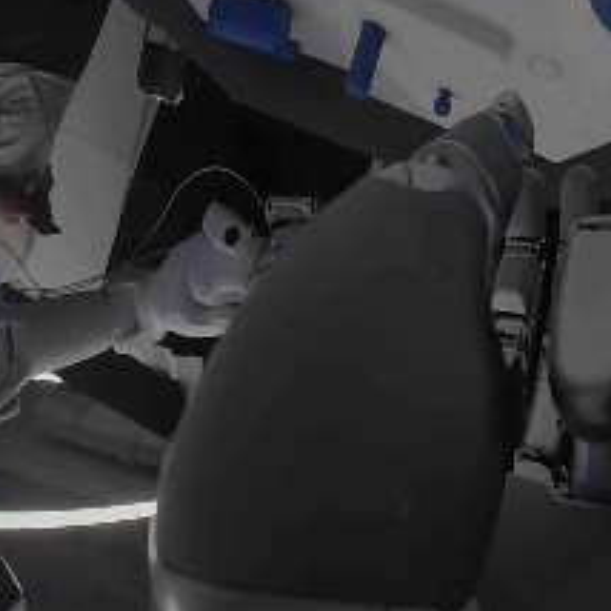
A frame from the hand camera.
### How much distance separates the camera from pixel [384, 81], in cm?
Maybe 27.3 cm.

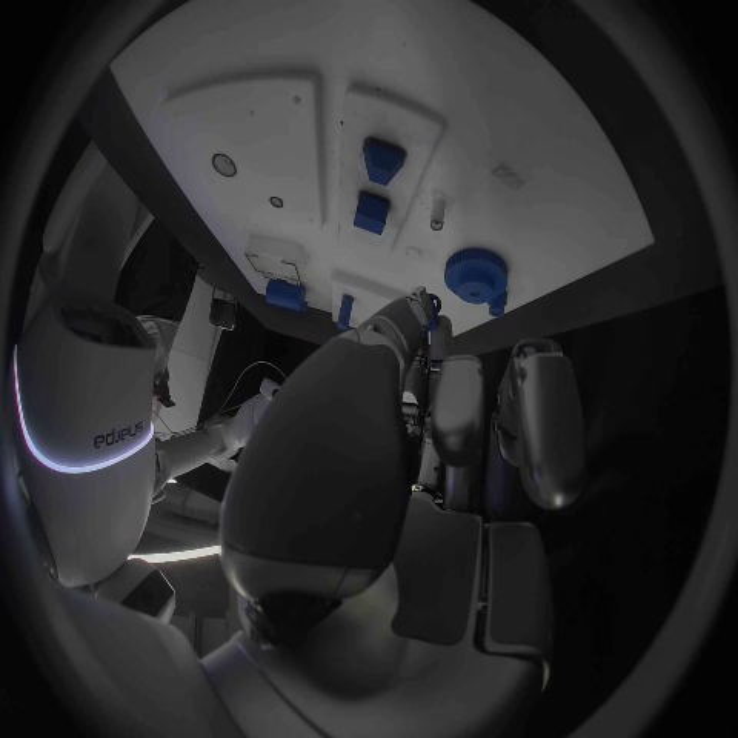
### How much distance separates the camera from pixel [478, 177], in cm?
Maybe 10.0 cm.

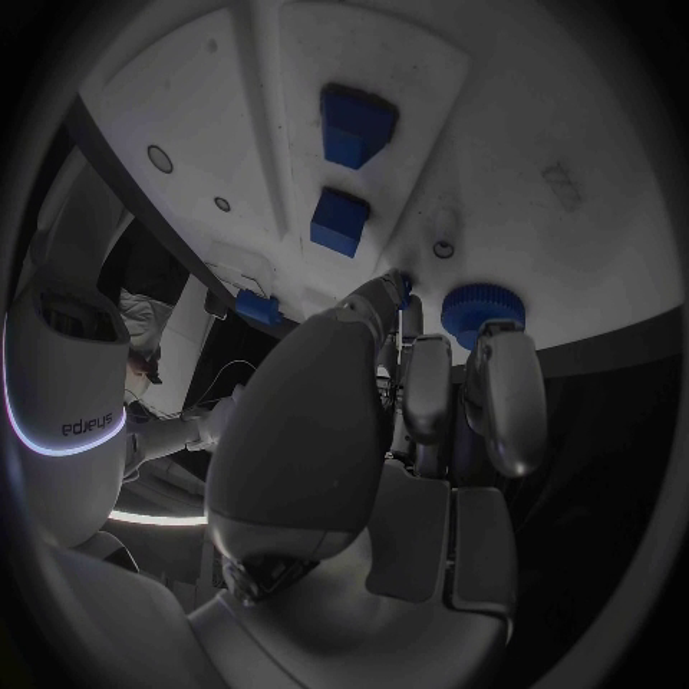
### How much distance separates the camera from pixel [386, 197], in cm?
Maybe 7.0 cm.

